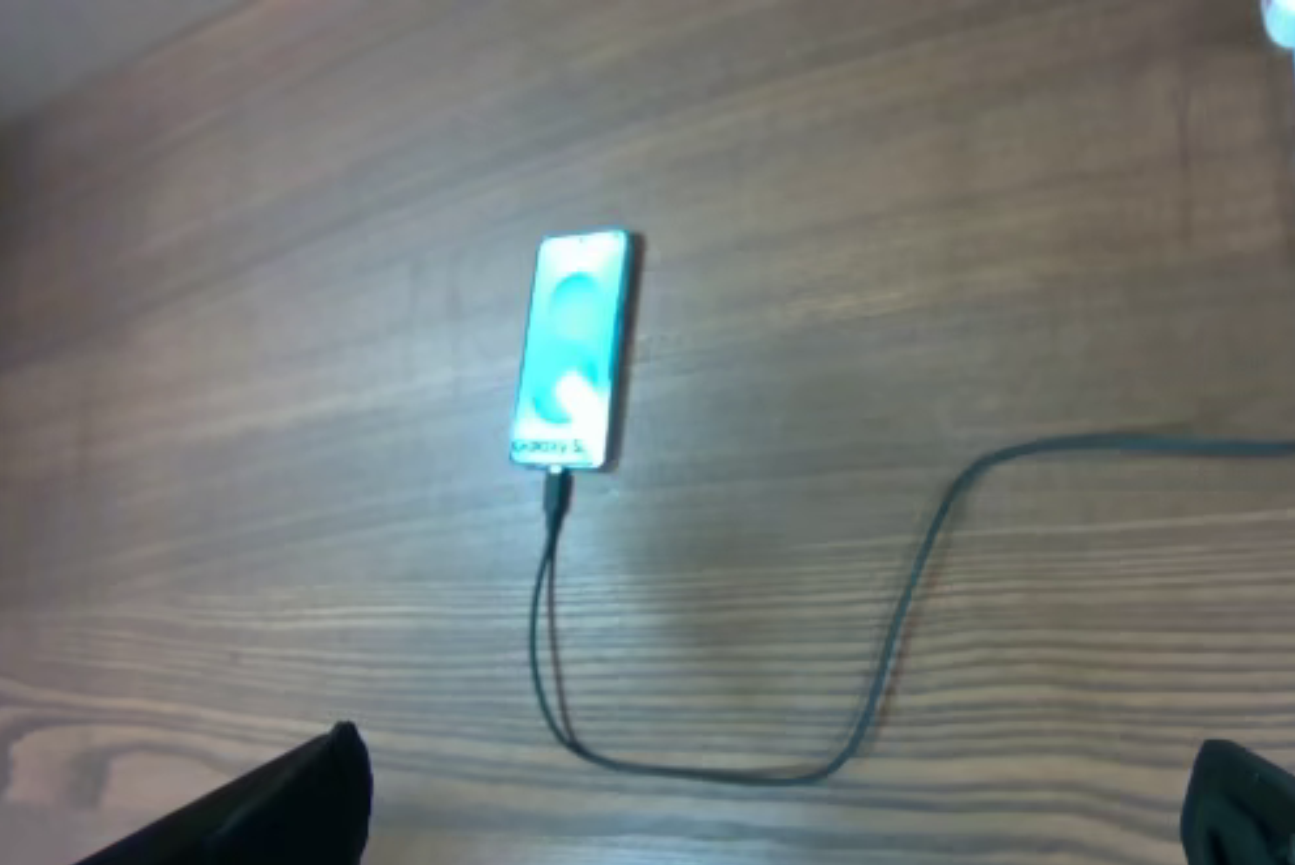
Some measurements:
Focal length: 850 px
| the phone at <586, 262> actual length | 5.7in |
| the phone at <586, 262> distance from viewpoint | 20.3in |
